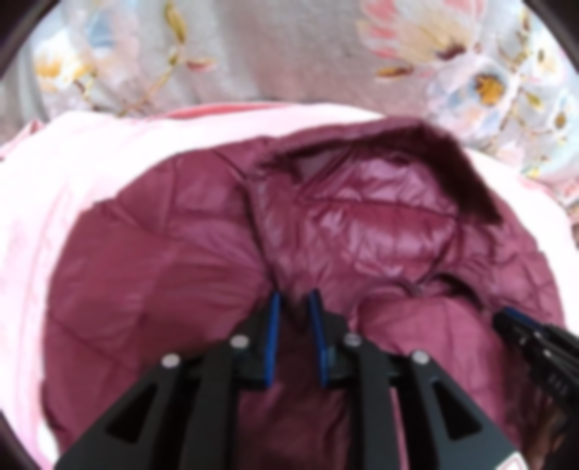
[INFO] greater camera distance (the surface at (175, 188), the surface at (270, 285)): The surface at (175, 188).
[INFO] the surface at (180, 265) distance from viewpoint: 127 millimeters.
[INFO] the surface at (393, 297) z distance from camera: 132 millimeters.
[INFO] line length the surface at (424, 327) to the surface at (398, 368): 54 millimeters.
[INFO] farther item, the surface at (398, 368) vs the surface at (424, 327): The surface at (424, 327).
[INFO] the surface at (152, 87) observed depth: 226 millimeters.
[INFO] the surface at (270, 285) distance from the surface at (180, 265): 58 millimeters.
